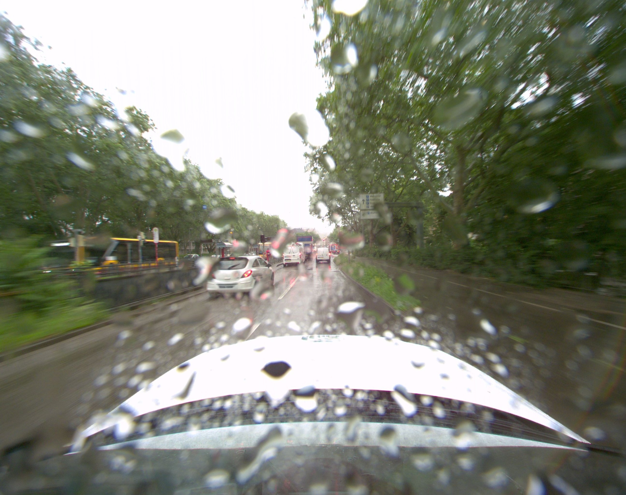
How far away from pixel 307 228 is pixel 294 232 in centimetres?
235

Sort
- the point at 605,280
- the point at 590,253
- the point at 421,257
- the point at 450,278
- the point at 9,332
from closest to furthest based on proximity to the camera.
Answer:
the point at 9,332, the point at 605,280, the point at 590,253, the point at 450,278, the point at 421,257

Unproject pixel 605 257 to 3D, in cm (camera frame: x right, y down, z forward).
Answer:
(712, 28, 579)

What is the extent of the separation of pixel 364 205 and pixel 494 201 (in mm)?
8681

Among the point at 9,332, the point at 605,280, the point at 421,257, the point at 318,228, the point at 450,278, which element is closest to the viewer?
the point at 9,332

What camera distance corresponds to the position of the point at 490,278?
9.42m

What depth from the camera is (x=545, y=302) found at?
18.5ft

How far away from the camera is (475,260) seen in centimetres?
1053

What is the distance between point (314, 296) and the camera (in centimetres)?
3870

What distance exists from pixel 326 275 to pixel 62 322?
22929mm

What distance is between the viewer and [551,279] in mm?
7234

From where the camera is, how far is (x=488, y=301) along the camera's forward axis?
6.03 metres

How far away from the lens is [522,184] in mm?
7824

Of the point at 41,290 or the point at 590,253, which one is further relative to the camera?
the point at 590,253

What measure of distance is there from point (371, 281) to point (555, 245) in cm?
559

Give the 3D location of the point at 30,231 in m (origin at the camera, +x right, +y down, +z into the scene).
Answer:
(-32.08, -1.63, 26.21)

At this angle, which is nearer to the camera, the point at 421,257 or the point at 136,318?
the point at 136,318

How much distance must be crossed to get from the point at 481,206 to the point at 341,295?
7243 mm

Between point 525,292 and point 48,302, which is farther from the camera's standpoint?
point 525,292

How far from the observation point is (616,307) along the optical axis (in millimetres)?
5035

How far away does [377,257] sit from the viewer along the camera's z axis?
1129 inches

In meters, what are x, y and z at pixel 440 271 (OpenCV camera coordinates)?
(6.40, 1.30, 12.16)

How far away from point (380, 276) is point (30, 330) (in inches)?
396
